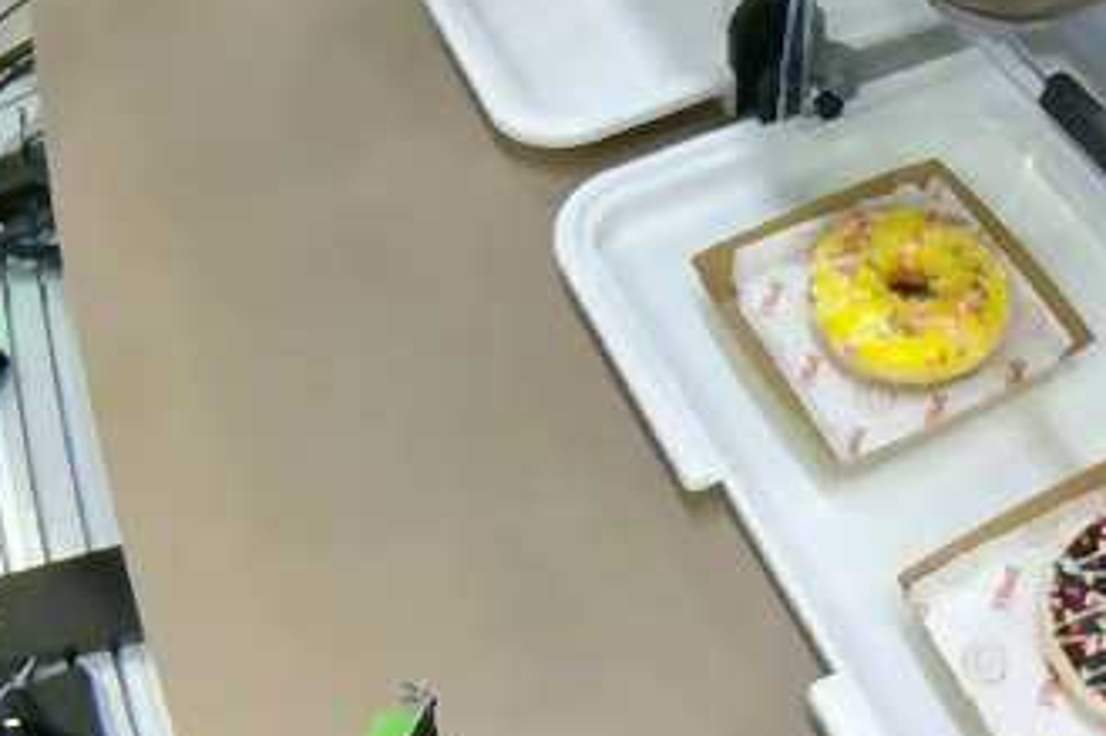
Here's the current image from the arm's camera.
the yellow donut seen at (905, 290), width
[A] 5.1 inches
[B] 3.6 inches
B
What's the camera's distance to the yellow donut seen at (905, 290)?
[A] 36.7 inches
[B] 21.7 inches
B
